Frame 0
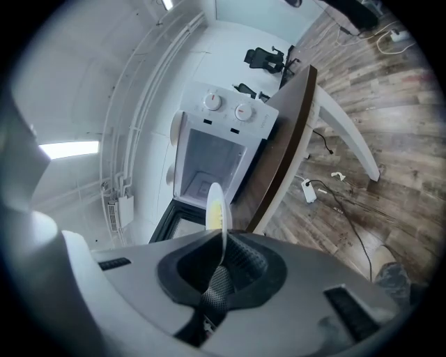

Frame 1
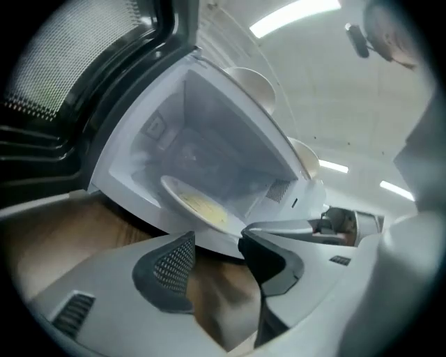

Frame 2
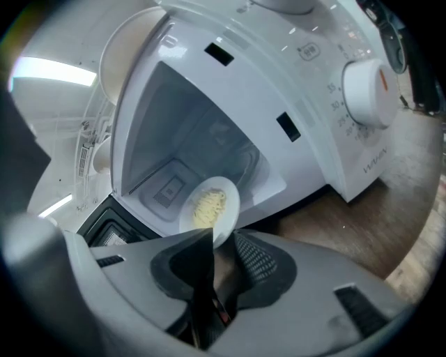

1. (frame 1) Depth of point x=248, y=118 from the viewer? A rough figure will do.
142 mm.
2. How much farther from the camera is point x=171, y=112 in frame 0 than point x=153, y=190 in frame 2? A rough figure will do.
1720 mm.
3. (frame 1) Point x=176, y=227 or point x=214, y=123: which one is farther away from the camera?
Point x=214, y=123.
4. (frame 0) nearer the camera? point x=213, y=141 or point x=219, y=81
Point x=213, y=141.
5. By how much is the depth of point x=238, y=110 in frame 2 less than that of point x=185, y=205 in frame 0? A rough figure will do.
326 mm.
